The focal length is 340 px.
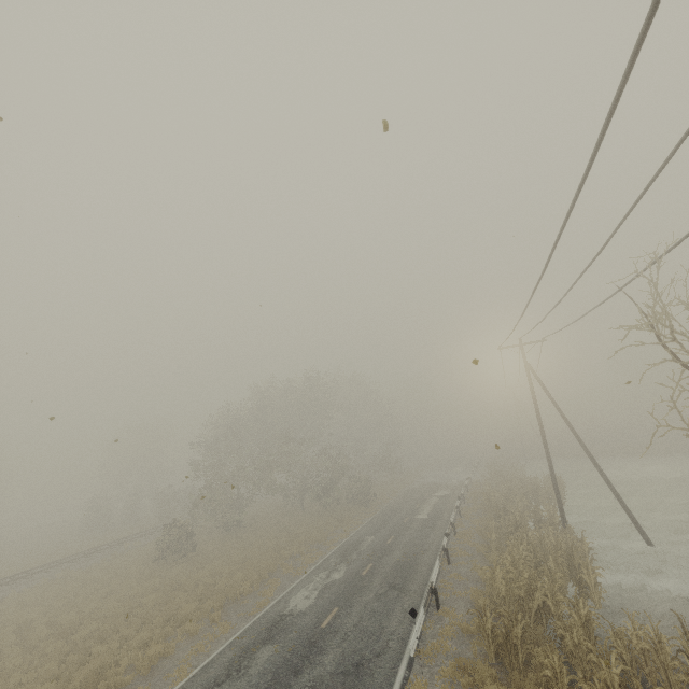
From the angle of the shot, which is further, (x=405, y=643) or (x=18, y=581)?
(x=18, y=581)

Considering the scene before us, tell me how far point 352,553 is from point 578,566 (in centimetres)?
1238

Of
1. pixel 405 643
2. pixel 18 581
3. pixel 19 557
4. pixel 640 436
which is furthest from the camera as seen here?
pixel 640 436

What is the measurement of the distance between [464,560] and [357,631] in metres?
8.77

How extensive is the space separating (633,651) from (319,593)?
1236cm

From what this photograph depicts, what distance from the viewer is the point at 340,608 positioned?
1506 centimetres

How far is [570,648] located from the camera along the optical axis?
1020cm

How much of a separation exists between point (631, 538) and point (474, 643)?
48.9 ft

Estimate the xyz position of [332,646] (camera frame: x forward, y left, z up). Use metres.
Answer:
(12.44, 0.45, -10.90)

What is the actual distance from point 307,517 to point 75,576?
1853 centimetres

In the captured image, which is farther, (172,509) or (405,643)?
(172,509)

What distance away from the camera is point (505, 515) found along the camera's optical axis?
2370 centimetres

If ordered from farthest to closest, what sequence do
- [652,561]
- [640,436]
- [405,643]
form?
[640,436] → [652,561] → [405,643]

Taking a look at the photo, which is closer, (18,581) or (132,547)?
(18,581)

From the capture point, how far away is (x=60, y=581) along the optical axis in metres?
24.0

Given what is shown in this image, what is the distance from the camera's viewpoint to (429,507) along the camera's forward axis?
104 ft

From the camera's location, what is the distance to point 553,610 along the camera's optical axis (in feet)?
38.9

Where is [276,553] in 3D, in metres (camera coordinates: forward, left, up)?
(23.83, 4.73, -14.48)

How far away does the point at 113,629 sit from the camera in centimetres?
1570
